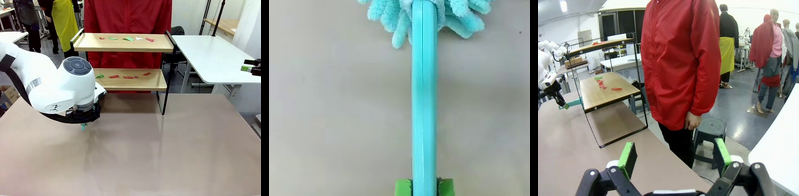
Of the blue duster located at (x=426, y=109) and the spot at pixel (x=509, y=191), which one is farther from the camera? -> spot at pixel (x=509, y=191)
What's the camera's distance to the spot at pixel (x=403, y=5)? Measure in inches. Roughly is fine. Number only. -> 5
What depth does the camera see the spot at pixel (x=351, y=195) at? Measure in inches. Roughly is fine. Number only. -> 8
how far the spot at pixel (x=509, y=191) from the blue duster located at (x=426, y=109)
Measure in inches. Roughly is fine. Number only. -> 4
